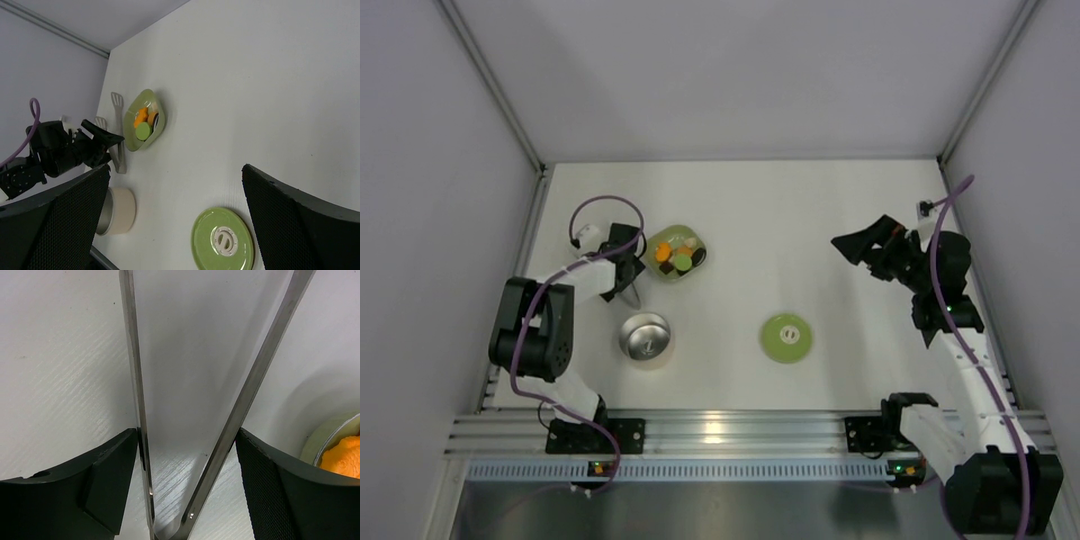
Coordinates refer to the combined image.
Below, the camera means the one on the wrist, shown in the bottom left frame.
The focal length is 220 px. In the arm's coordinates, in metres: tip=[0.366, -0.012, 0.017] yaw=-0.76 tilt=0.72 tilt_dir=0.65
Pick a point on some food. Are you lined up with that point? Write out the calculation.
Food: at (343, 452)
Spot straight below the gripper: (183, 431)
Gap right in the image: about 0.107 m
Gap up in the image: about -0.014 m
Image right, in the arm's axes = (cos(yaw), sin(yaw)) = (cos(-0.76), sin(-0.76)) = (0.725, -0.689)
Image up, in the arm's axes = (-sin(yaw), cos(yaw)) = (0.689, 0.725)
Move = gap right * image right + gap up * image up = 0.107 * (0.725, -0.689) + (-0.014) * (0.689, 0.725) = (0.068, -0.084) m
New position = tip + move = (0.366, -0.012) + (0.068, -0.084) = (0.434, -0.096) m
Length of the move = sqrt(0.068^2 + (-0.084)^2) = 0.108 m
Lined up (within 0.02 m)? 0.108 >= 0.02, so no
